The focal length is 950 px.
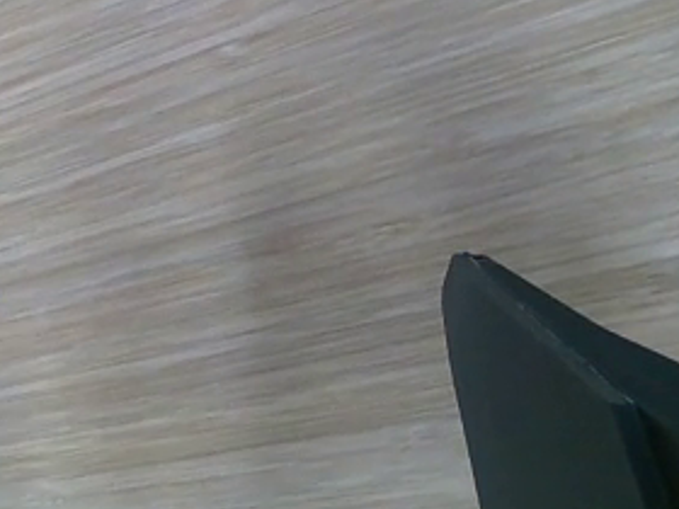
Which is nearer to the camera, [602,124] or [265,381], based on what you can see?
[602,124]

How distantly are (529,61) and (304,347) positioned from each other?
8.3 centimetres

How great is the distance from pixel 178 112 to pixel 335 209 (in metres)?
0.051

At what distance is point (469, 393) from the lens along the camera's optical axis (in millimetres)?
144

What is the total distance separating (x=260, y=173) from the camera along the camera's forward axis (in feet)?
0.770

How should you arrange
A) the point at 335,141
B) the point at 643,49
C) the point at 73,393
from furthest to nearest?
the point at 73,393
the point at 335,141
the point at 643,49

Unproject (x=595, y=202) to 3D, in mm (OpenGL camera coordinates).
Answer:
(53, 11, -208)

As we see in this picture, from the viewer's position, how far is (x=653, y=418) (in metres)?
0.089

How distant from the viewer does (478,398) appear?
0.458 ft

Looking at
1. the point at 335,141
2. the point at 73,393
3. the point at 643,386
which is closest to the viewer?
the point at 643,386

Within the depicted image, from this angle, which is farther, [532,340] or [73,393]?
[73,393]

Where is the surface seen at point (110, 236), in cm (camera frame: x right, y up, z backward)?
(-6.1, 0.5, -24.9)

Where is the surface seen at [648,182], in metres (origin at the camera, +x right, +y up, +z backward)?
(0.063, 0.015, -0.204)

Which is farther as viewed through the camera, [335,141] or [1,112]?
[1,112]

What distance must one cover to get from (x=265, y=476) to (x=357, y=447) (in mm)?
25

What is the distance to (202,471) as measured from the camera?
0.776 feet

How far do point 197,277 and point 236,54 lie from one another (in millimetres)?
58

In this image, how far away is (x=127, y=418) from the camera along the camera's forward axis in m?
0.245

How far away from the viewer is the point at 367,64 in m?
0.226

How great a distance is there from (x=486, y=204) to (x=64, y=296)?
4.54 inches

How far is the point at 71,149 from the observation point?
0.836ft

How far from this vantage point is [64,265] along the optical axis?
0.831 ft

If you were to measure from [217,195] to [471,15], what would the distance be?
76 mm
